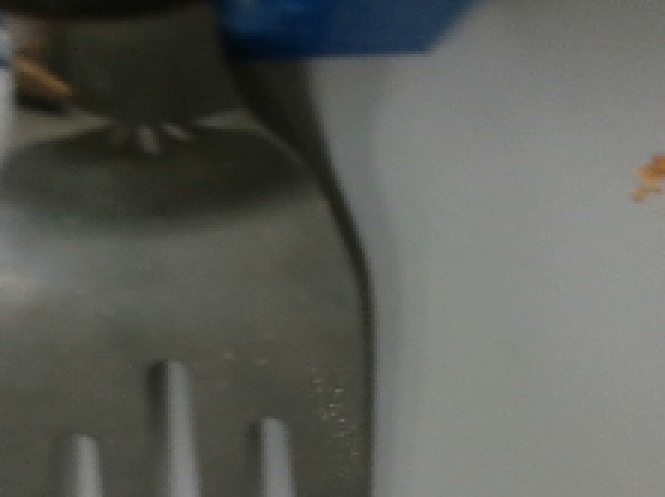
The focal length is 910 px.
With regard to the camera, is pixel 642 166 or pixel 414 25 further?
pixel 642 166

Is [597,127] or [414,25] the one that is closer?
[414,25]

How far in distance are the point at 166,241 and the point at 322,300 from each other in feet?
0.06

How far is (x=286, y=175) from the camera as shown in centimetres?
8.9

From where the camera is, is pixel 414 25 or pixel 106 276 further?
pixel 106 276

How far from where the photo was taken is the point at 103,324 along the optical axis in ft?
0.30

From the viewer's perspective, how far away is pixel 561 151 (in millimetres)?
96

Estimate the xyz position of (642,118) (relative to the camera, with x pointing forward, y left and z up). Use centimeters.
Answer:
(9.6, -3.2, 1.3)

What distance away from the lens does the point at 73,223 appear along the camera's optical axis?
8.8 cm

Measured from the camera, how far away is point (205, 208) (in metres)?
0.09

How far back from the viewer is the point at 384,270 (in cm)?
9.9

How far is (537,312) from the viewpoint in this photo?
0.10m

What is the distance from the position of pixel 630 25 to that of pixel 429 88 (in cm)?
2.1

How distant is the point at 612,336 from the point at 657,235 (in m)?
0.01

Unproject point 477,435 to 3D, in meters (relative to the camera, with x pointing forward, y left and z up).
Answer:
(0.107, -0.017, -0.022)

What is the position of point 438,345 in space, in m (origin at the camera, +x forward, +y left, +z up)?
(0.102, -0.012, -0.011)

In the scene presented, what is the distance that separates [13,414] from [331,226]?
0.04 metres

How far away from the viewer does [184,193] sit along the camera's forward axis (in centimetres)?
8.8

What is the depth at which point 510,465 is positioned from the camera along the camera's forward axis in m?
0.11
